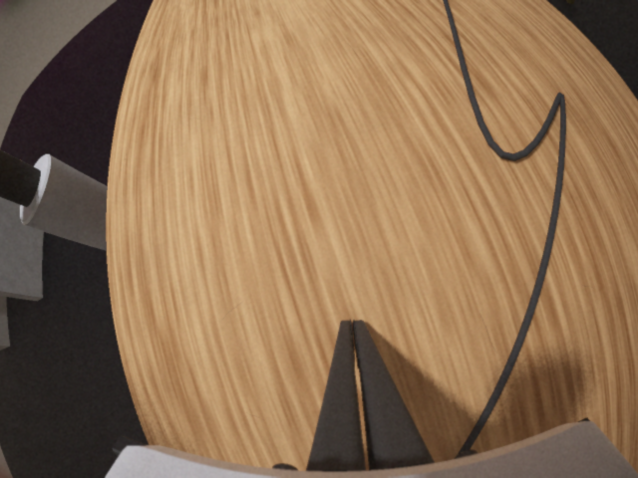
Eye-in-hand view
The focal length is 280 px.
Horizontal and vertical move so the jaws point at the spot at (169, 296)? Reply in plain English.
The offset is 0.110 metres left and 0.002 metres up.

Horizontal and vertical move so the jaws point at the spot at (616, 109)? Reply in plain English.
The offset is 0.241 metres right and 0.151 metres up.

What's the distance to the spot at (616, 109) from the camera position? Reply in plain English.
The depth is 0.138 metres.

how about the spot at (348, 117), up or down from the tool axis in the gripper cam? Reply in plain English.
Go up.

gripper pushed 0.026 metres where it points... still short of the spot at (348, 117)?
yes

